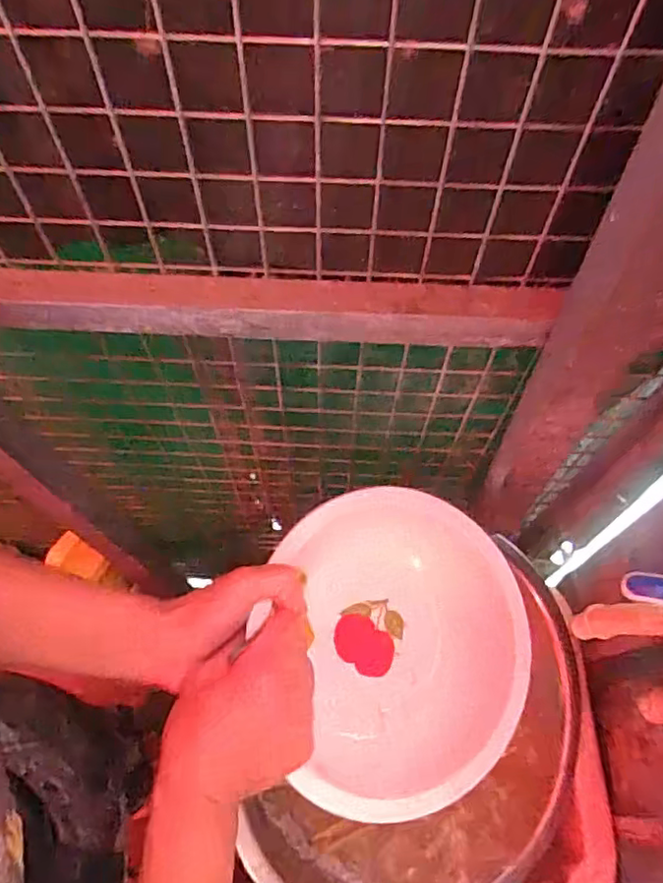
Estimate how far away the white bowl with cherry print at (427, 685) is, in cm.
44.2
